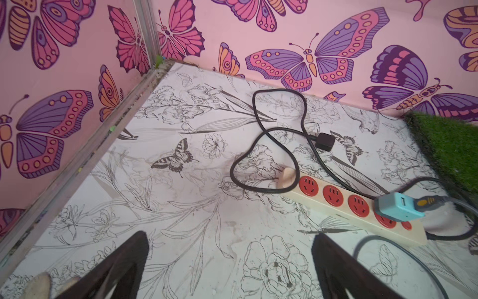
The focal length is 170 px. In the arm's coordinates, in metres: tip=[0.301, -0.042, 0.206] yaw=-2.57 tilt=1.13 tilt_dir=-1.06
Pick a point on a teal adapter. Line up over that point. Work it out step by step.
Teal adapter: pixel (398, 207)
Where the gripper would land: (214, 267)
Offset right in the image ≈ 0.271 m
Offset up in the image ≈ 0.068 m
Image right, in the arm's axes = (cos(yaw), sin(yaw)) = (cos(-2.57), sin(-2.57)) = (-0.841, -0.541)
Image up, in the arm's axes = (-sin(yaw), cos(yaw)) = (0.541, -0.841)
Move = offset right × image right + offset up × image up = 0.271 × (-0.841, -0.541) + 0.068 × (0.541, -0.841) = (-0.191, -0.204) m
New position = tip + move = (0.301, -0.042) + (-0.191, -0.204) = (0.110, -0.246) m
Distance to move = √((-0.191)² + (-0.204)²) = 0.279 m
Lined up before moving (within 0.02 m)? 0.279 ≥ 0.02, so no
